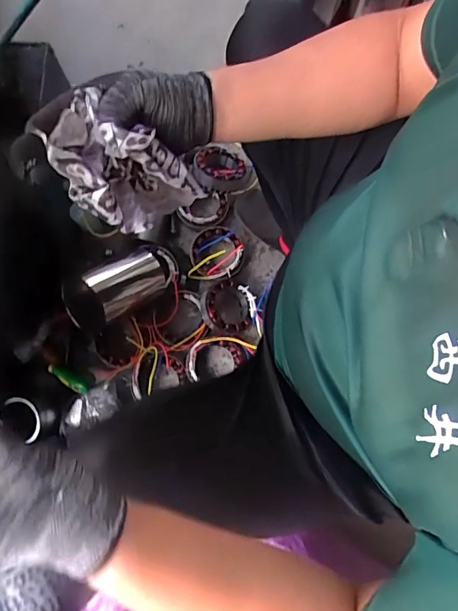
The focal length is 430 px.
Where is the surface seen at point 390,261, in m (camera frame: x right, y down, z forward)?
(0.128, -0.035, 0.339)

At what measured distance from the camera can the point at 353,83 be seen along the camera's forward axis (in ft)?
1.48

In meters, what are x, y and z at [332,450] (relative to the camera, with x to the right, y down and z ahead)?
(0.114, 0.160, 0.474)

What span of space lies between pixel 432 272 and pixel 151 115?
0.896ft

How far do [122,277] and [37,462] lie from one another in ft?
1.95

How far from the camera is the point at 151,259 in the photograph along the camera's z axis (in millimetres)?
886

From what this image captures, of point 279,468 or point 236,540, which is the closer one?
point 236,540

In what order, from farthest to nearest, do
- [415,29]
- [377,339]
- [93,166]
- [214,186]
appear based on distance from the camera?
[214,186] > [415,29] > [93,166] > [377,339]

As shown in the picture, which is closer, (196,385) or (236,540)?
(236,540)

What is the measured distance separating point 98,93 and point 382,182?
0.26 meters

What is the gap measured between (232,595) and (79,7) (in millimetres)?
1102

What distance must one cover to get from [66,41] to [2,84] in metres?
0.41

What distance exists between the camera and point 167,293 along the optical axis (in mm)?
902

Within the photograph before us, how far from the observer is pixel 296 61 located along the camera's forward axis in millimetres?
432

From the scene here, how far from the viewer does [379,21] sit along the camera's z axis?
1.437ft

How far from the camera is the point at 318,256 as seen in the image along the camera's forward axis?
43.5 cm

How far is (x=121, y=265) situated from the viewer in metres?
0.84

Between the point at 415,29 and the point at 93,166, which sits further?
the point at 415,29

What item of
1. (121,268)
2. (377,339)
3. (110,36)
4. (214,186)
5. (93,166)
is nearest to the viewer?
(377,339)

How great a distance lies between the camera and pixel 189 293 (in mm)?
916

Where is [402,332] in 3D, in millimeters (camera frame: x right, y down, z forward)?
(125, 19, 307)

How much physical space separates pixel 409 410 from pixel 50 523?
9.29 inches

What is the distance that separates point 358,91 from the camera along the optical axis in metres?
0.46
